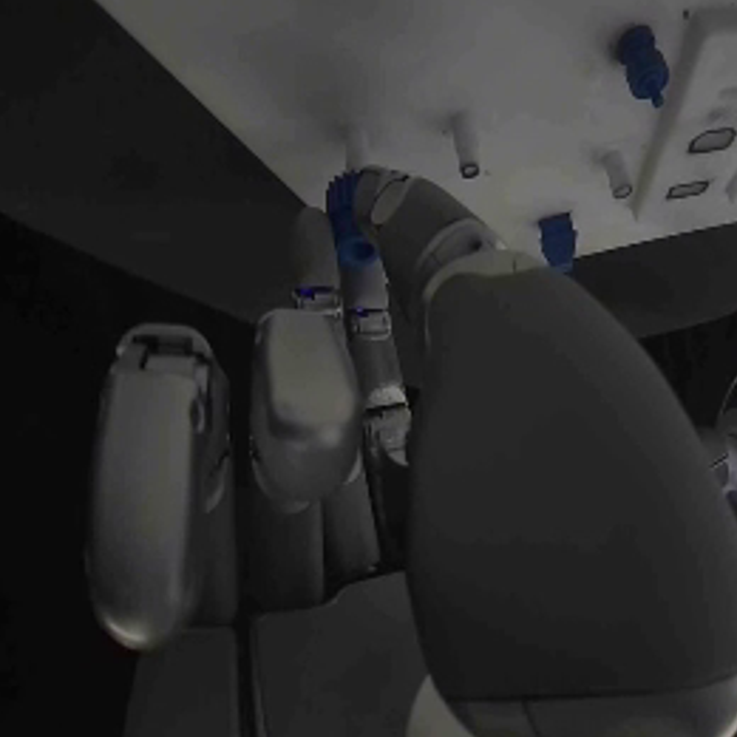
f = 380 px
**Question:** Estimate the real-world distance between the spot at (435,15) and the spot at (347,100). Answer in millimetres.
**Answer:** 38mm.

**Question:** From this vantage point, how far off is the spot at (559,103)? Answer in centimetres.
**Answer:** 11cm.

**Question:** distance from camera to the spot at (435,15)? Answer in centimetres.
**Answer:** 9cm.

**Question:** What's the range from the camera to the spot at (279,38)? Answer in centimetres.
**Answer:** 9cm.

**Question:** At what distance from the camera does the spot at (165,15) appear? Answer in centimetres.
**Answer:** 8cm.

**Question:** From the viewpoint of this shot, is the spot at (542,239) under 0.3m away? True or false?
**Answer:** True.

